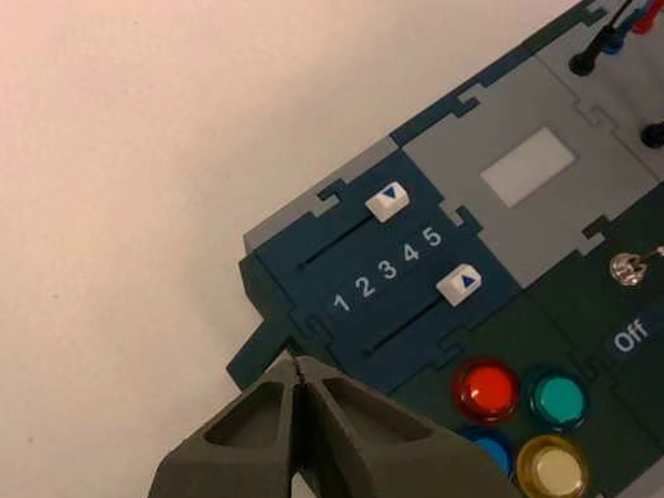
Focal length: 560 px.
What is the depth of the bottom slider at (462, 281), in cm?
26.0
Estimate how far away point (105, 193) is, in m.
0.394
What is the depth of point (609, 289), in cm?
28.1
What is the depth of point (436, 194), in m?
0.295
